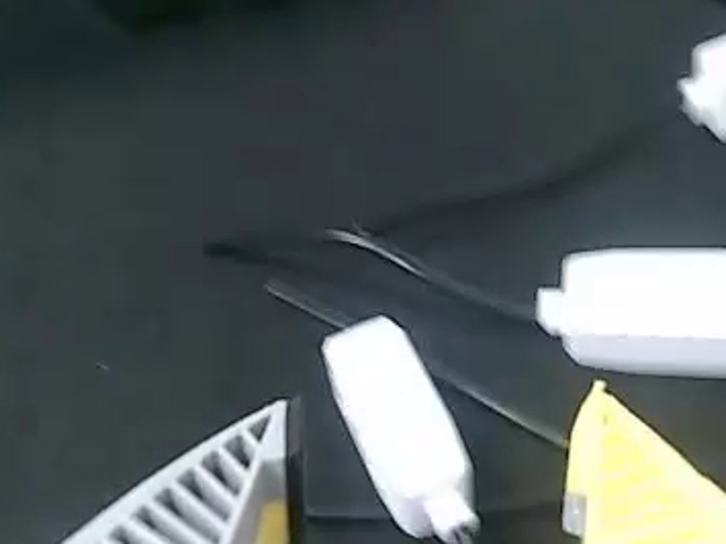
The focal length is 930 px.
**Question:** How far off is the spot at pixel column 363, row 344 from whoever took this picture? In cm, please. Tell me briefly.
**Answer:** 25.5 centimetres from the camera.

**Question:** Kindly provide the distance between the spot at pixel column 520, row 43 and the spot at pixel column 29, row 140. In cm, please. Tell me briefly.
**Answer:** 21.9 centimetres or so.

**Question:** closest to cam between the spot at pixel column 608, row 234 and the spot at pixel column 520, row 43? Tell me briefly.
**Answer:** The spot at pixel column 608, row 234, it seems.

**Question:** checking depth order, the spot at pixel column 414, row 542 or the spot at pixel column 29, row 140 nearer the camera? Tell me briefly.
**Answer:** The spot at pixel column 414, row 542 is the nearer one.

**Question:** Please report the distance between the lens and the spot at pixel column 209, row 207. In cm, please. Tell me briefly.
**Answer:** 35.5 centimetres from the camera.

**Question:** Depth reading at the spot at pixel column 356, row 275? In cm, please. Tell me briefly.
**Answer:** 32.0 centimetres.

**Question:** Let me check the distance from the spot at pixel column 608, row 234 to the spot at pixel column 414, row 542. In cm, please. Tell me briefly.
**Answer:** Roughly 13.3 centimetres.

